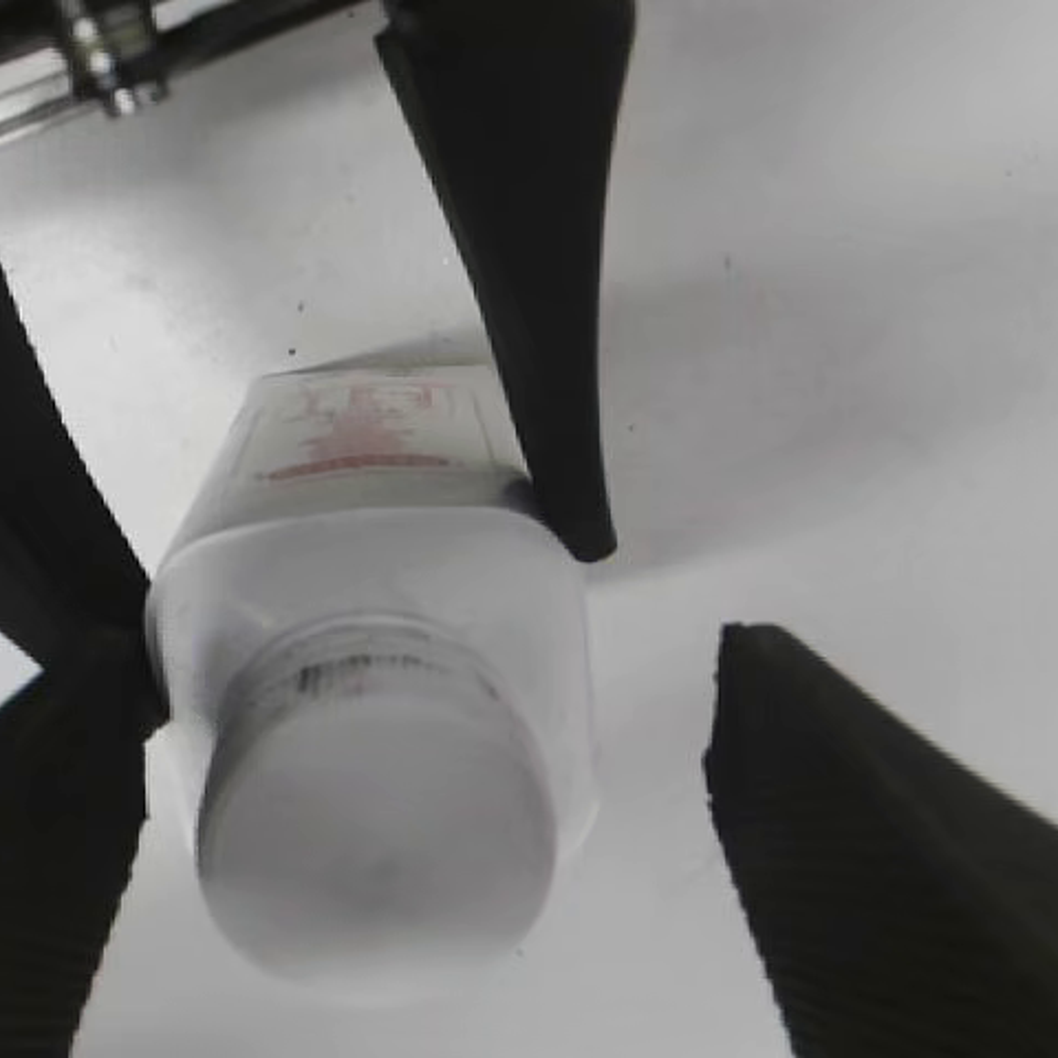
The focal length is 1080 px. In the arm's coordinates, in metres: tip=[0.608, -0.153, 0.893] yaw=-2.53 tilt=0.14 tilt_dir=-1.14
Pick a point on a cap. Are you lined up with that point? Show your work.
Cap: pixel (373, 849)
Going straight down, the gripper lands at: (432, 715)
Offset right in the image ≈ -0.007 m
Offset up in the image ≈ -0.008 m
Image right, in the arm's axes = (cos(yaw), sin(yaw)) = (cos(-2.53), sin(-2.53)) = (-0.819, -0.574)
Image up, in the arm's axes = (-sin(yaw), cos(yaw)) = (0.574, -0.819)
Move = offset right * image right + offset up * image up = -0.007 * (-0.819, -0.574) + (-0.008) * (0.574, -0.819) = (0.001, 0.011) m
Target = tip + move = (0.608, -0.153) + (0.001, 0.011) = (0.609, -0.142) m
Distance to move = sqrt(0.001^2 + 0.011^2) = 0.011 m
Lined up (within 0.02 m)? 0.011 < 0.02, so yes
